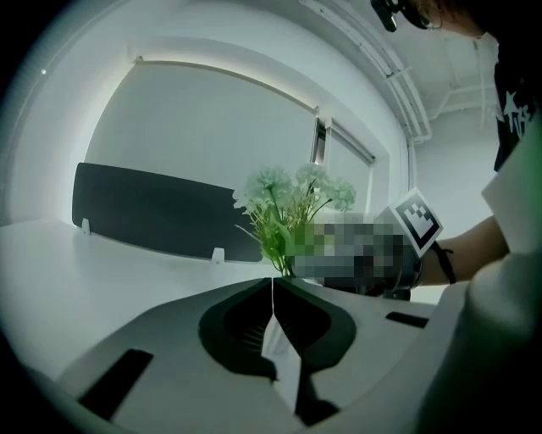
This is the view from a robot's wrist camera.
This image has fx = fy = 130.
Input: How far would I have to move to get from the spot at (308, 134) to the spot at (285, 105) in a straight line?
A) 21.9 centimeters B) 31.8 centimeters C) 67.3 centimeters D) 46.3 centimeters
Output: A
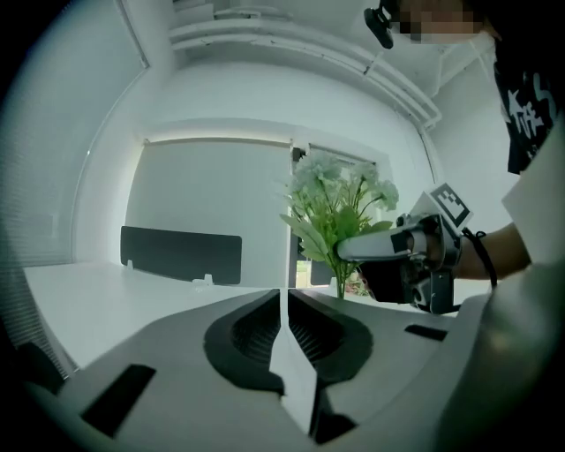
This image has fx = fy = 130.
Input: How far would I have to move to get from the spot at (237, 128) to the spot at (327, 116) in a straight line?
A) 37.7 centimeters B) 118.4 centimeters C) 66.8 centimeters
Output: C
